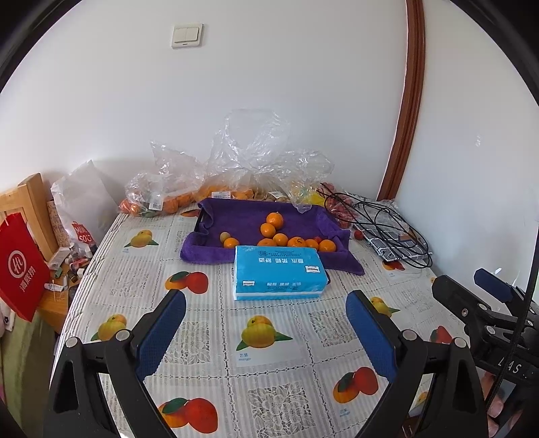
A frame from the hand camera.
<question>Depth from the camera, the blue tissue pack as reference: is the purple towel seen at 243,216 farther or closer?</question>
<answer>farther</answer>
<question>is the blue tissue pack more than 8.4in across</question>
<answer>No</answer>
